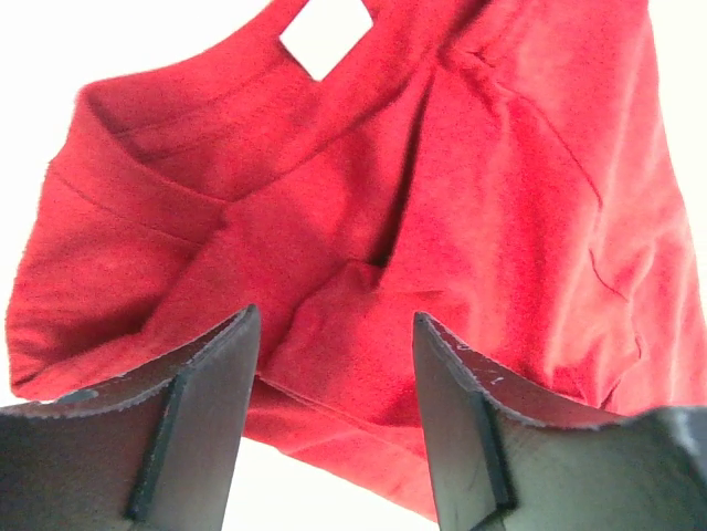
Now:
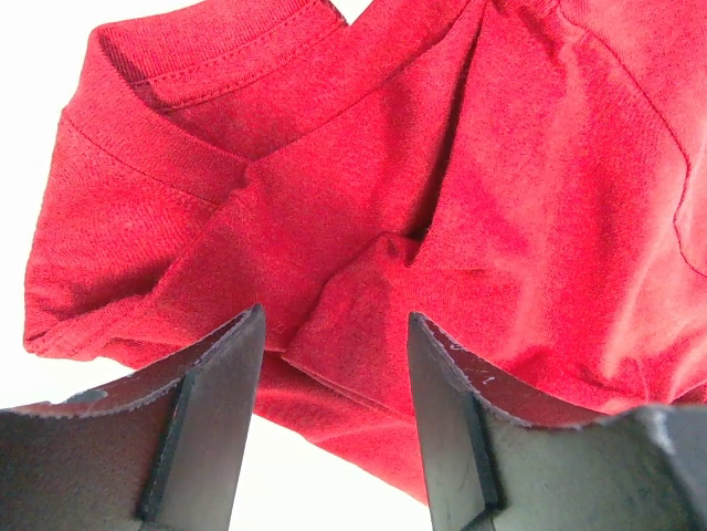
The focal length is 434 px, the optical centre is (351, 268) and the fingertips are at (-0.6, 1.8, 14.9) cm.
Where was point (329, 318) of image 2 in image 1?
[302, 339]
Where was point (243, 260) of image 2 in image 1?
[224, 292]
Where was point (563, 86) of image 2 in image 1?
[499, 133]
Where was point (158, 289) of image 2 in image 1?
[147, 327]
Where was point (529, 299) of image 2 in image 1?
[478, 317]
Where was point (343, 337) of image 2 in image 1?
[314, 356]
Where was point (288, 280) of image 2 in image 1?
[264, 308]
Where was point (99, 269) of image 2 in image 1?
[82, 309]
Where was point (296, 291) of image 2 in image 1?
[271, 317]
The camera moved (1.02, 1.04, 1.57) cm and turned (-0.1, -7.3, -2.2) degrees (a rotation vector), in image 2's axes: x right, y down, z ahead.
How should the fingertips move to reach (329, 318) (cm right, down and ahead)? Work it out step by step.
Match in image 1: (302, 339)
Lens distortion: small
Without the rotation = (302, 339) rotated by (0.1, 7.3, 2.2) degrees = (355, 337)
Parallax in x = 355 − 329 = 26 px
Pixels from centre = 355 − 351 = 4 px
Depth = (focal length × move right − pixels from centre × move ahead) ÷ parallax = (434 × 1.02 − 4 × 1.57) ÷ 26 = (442.68 − 6.28) ÷ 26 = 436.4 ÷ 26 = 16.8 cm
Right of the camera = (x − centre x) × depth ÷ focal length = (329 − 351) × 16.8 ÷ 434 = -0.9 cm
Down from the camera = (y − centre y) × depth ÷ focal length = (318 − 268) × 16.8 ÷ 434 = 1.9 cm
Offset = (right, down, depth) − fingertips = (-0.9, 1.9, 16.8) − (-0.6, 1.8, 14.9) = (-0.3, 0.1, 1.9) cm
Would closing now pinch that exact spot? maybe
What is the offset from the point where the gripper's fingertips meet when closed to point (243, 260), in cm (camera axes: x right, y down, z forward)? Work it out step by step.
Match in image 1: (224, 292)
Lens distortion: small
Without the rotation = (224, 292) rotated by (0.1, 7.3, 2.2) degrees = (281, 287)
Parallax in x = 281 − 243 = 38 px
Pixels from centre = 281 − 351 = -70 px
Depth = (focal length × move right − pixels from centre × move ahead) ÷ parallax = (434 × 1.02 − (-70) × 1.57) ÷ 38 = (442.68 − (-109.9)) ÷ 38 = 552.58 ÷ 38 = 14.5 cm
Right of the camera = (x − centre x) × depth ÷ focal length = (243 − 351) × 14.5 ÷ 434 = -3.6 cm
Down from the camera = (y − centre y) × depth ÷ focal length = (260 − 268) × 14.5 ÷ 434 = -0.3 cm
Offset = (right, down, depth) − fingertips = (-3.6, -0.3, 14.5) − (-0.6, 1.8, 14.9) = (-3.0, -2.1, -0.4) cm
Would closing now pinch that exact spot? maybe
